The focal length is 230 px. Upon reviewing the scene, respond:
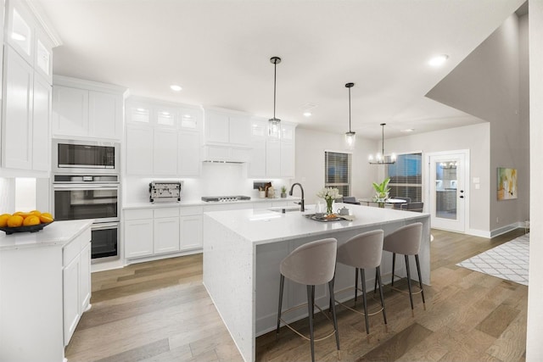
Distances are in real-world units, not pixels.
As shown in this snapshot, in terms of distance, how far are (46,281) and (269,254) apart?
5.42 ft

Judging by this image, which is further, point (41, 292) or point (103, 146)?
point (103, 146)

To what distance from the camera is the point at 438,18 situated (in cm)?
196

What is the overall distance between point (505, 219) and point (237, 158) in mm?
6950

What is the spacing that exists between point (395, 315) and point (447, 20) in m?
2.76

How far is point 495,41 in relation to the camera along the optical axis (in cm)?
530

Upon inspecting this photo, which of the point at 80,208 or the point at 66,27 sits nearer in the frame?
the point at 66,27

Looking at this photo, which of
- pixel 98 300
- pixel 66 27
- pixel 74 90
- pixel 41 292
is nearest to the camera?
pixel 41 292

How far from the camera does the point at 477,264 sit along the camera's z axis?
12.3 ft

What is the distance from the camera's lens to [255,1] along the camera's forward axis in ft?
5.86

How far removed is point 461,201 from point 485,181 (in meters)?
0.70

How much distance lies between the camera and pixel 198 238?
4191 millimetres

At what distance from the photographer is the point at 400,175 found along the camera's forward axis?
7.39 meters

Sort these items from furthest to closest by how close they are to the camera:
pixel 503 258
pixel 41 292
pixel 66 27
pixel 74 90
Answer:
pixel 503 258, pixel 74 90, pixel 66 27, pixel 41 292

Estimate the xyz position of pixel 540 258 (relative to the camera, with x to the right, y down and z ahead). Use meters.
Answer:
(1.73, 0.50, 1.51)

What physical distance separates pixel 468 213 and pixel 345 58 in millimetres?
5553

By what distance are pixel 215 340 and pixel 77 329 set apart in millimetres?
1279

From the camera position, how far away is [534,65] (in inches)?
60.1

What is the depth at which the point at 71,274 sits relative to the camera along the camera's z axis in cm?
189

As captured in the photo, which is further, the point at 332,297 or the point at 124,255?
the point at 124,255

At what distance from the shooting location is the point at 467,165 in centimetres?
577

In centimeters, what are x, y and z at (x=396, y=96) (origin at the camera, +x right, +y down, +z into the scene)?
(204, -138, 381)

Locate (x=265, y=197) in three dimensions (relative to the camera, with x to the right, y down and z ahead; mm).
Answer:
(-127, 372, 5402)
